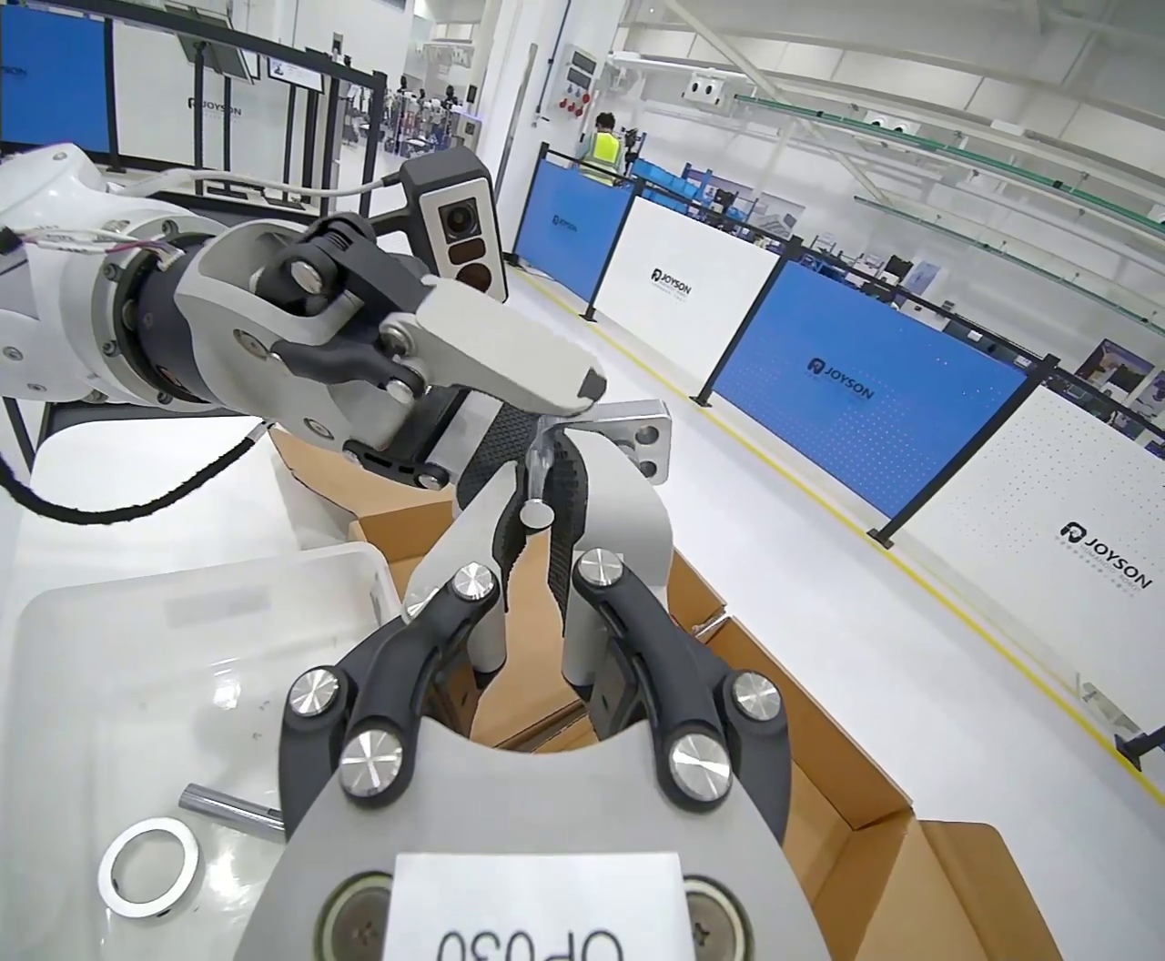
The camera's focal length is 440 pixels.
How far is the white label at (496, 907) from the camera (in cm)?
4.9
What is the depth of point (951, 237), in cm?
451.5
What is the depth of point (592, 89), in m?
4.18
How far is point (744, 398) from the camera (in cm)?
256.8
